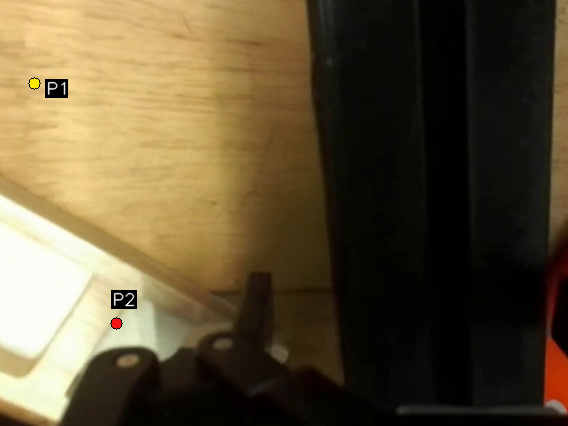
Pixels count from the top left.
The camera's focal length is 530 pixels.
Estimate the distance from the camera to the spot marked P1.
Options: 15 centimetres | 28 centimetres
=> 15 centimetres
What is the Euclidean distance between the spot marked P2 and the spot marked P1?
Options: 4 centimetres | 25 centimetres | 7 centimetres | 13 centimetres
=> 7 centimetres
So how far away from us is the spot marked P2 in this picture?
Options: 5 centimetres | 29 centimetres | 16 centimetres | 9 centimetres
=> 16 centimetres
